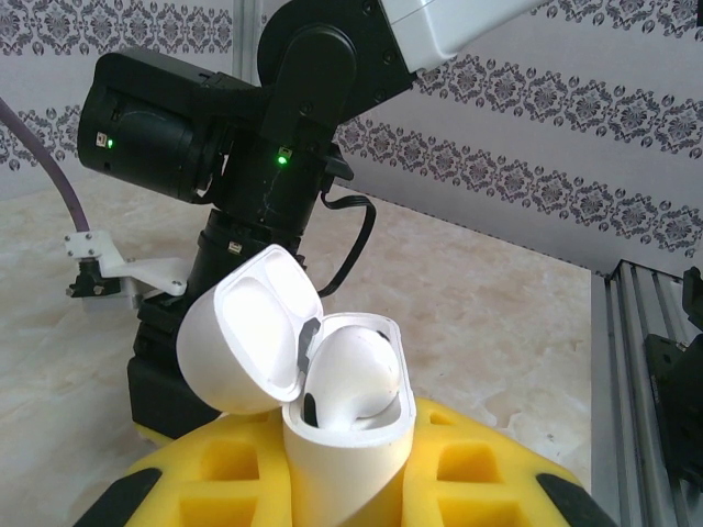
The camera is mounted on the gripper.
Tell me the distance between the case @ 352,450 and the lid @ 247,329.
approximately 24 mm

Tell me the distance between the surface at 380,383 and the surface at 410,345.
approximately 363 mm

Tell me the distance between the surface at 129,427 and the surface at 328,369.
approximately 292 mm

